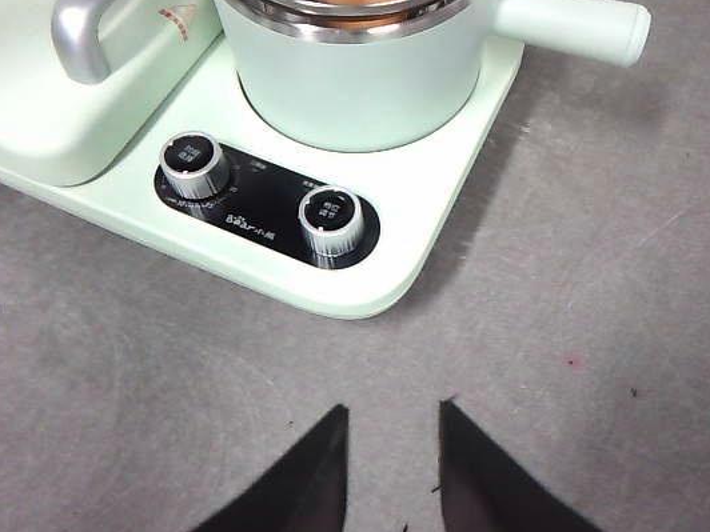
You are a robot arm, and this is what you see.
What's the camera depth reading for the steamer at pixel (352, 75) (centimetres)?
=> 30.4
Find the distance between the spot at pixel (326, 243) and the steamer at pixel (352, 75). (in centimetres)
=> 8.5
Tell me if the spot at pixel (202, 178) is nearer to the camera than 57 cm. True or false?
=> true
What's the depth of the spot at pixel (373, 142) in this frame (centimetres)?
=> 34.8
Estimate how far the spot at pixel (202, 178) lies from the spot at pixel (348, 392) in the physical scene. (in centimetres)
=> 14.3
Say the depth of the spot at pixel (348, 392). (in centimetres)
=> 34.2
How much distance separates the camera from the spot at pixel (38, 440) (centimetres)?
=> 33.9
